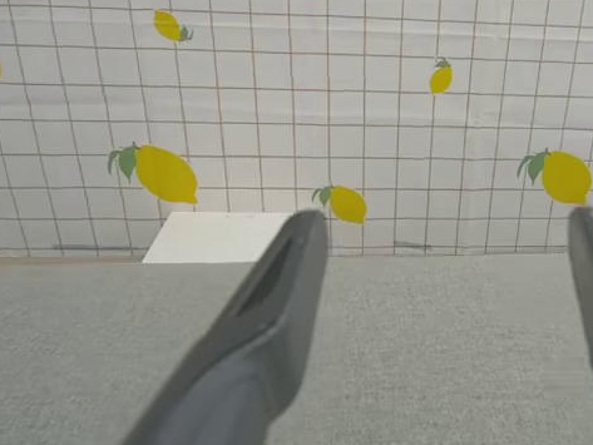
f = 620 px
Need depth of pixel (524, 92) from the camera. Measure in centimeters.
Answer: 80.2
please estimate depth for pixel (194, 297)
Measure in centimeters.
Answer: 38.6
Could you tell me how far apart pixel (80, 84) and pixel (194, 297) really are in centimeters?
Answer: 55.9
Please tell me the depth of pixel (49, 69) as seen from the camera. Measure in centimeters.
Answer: 84.4
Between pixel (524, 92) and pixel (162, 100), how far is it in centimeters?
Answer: 48.5
